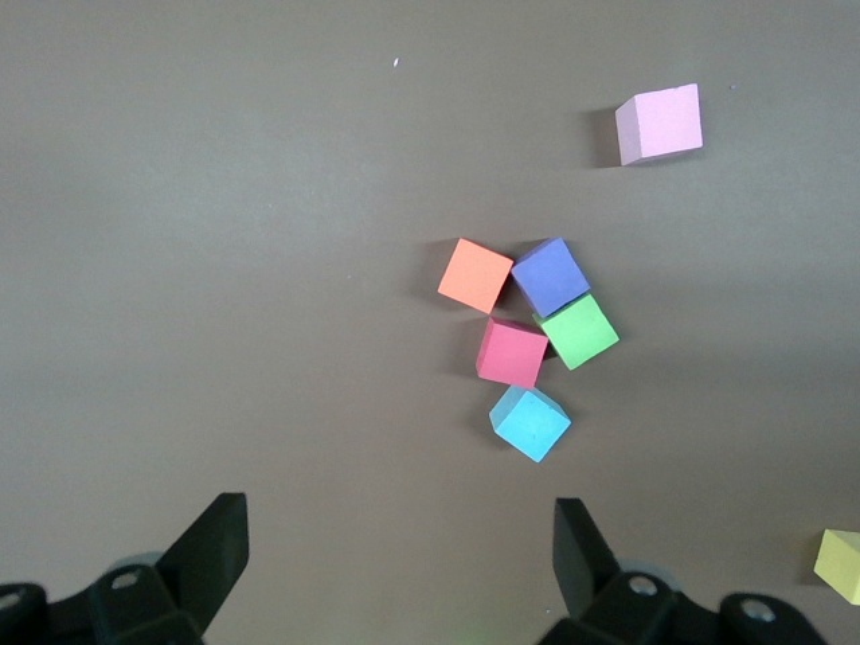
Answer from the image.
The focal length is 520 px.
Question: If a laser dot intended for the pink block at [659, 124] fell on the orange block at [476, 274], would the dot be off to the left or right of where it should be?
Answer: left

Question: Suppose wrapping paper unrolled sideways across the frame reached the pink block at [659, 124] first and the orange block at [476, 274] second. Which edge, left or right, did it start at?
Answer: right

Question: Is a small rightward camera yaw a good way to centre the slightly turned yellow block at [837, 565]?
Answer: yes

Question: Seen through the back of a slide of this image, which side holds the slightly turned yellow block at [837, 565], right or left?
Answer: left

